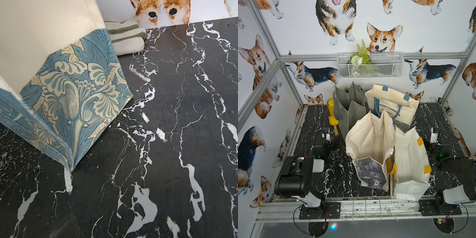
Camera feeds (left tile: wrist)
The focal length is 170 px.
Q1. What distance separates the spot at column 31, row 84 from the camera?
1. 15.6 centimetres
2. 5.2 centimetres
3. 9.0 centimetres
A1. 1

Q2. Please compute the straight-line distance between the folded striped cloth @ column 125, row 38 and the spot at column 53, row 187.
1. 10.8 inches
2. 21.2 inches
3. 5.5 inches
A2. 1

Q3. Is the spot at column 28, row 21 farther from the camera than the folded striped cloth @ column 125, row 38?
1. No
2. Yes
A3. 1

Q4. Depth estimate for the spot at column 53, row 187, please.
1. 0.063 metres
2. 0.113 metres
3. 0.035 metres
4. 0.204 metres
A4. 4

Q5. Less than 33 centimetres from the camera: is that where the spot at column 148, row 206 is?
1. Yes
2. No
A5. 1

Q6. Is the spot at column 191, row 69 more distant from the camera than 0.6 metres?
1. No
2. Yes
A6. 1

